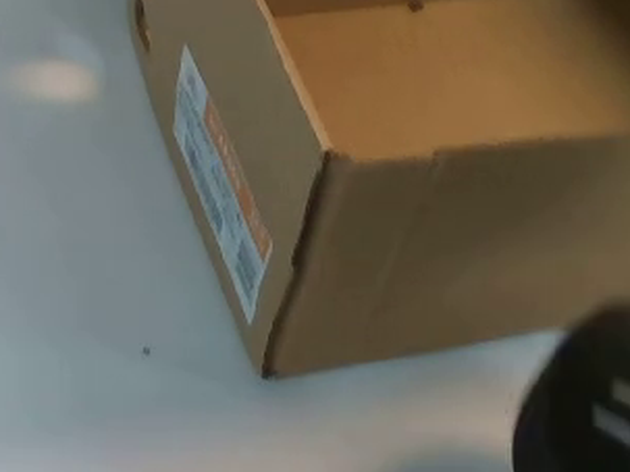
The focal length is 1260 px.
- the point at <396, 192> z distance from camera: 15.4 inches
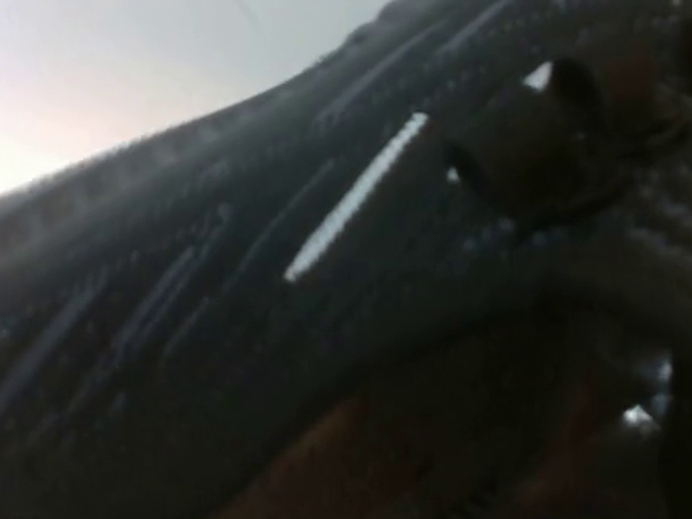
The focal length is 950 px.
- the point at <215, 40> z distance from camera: 10.0 inches
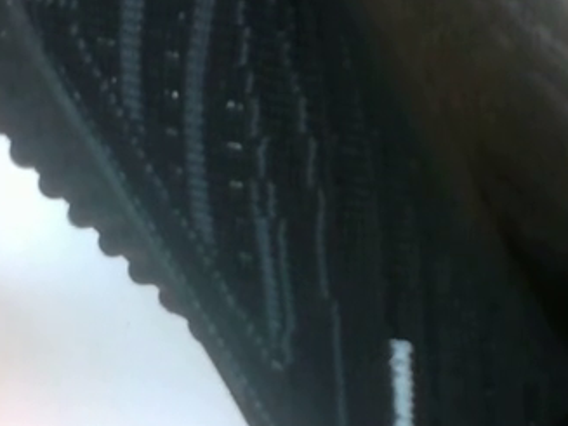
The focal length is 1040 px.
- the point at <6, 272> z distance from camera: 20.0 inches
